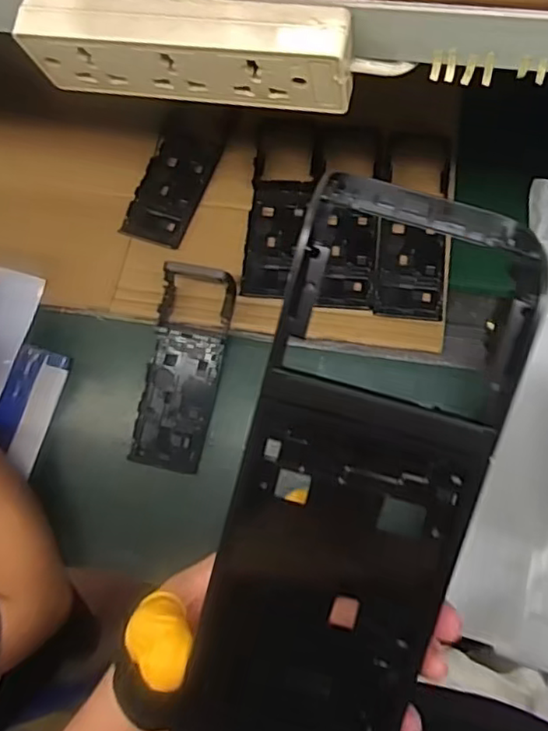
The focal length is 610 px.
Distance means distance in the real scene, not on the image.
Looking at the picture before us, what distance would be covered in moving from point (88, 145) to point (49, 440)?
0.444 m

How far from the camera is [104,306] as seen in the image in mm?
764

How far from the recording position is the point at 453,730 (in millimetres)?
406

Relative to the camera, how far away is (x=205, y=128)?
0.761 m

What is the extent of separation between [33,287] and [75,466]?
22.1 cm

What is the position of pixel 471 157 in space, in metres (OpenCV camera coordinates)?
(0.239, -0.253, 0.685)

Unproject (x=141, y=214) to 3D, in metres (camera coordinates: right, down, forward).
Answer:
(-0.162, -0.196, 0.761)

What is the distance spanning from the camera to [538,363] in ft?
1.678

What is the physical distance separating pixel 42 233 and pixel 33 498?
1.003ft

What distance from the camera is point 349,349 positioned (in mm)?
690

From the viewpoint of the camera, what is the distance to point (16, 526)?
28.21 inches

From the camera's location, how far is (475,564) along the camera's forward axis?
20.22 inches

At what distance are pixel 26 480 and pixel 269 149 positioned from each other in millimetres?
471

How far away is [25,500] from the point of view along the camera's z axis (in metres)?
0.735

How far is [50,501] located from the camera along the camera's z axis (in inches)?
29.63

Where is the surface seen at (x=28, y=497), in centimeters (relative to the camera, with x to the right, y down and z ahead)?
(-26.2, 13.1, 74.0)
